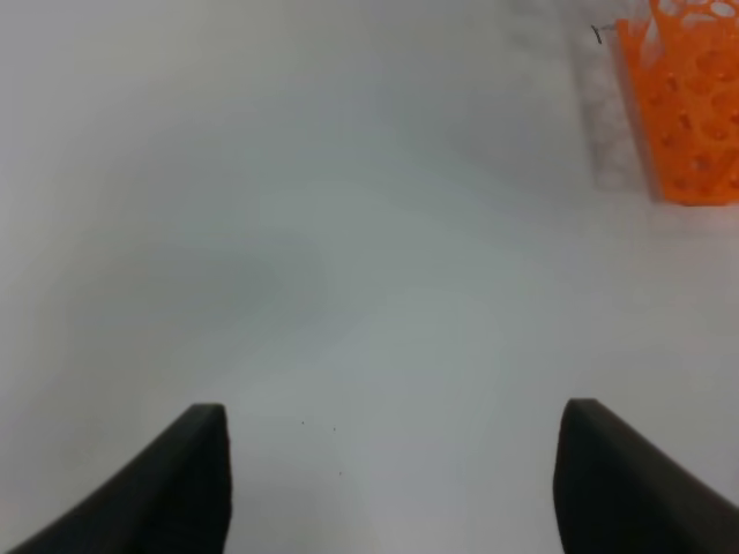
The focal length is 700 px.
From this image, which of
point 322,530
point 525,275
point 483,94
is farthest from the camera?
point 483,94

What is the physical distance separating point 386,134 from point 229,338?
18.4 cm

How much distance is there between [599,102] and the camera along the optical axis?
0.51 metres

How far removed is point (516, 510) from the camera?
13.93 inches

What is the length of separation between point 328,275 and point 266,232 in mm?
51

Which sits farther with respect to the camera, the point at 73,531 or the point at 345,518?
the point at 345,518

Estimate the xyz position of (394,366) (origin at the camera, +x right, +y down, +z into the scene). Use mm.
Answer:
(15, 52, 394)

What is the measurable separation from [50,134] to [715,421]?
448 mm

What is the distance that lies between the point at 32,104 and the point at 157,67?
8.9 centimetres

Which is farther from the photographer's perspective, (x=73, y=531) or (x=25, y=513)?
(x=25, y=513)

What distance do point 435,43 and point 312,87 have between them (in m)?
0.10

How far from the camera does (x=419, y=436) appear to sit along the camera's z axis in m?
0.37

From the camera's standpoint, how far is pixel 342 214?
1.475ft

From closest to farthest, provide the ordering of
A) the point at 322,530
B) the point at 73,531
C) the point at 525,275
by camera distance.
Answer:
the point at 73,531, the point at 322,530, the point at 525,275

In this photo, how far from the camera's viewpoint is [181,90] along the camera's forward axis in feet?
1.66

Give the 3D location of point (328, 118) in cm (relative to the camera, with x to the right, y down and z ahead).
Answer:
(-2.8, -10.9, 49.4)

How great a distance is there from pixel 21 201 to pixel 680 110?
419 mm

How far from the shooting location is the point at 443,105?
50.4 centimetres

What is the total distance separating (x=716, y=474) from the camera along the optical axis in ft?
1.20

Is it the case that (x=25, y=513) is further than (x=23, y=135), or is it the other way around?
(x=23, y=135)

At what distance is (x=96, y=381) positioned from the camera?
384mm

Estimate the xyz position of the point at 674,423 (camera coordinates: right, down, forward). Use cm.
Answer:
(16.5, 8.0, 38.1)

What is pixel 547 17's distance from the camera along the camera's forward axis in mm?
557
